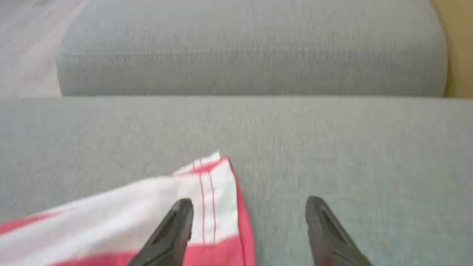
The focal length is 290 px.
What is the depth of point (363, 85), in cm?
36.8
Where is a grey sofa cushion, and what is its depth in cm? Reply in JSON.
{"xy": [209, 23], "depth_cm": 41.7}
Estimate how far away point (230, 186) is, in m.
0.20
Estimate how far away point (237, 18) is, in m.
0.42
